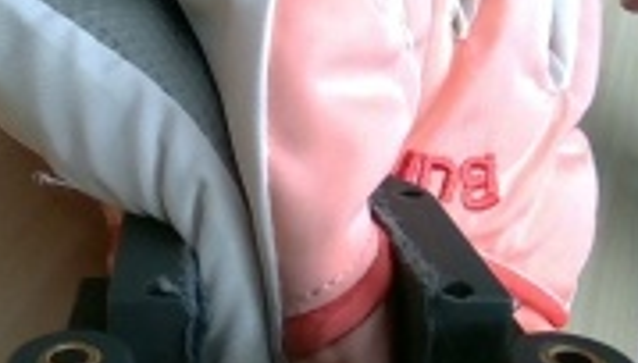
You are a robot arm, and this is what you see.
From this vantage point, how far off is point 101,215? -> The range from the camera to point 101,215 is 15.8 cm.
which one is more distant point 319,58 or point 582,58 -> Measured from the camera, the farther of point 319,58 and point 582,58 is point 582,58.
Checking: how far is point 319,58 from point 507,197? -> From point 319,58 to point 507,197 it is 4.3 cm.
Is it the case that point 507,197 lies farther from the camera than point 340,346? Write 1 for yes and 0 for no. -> 1
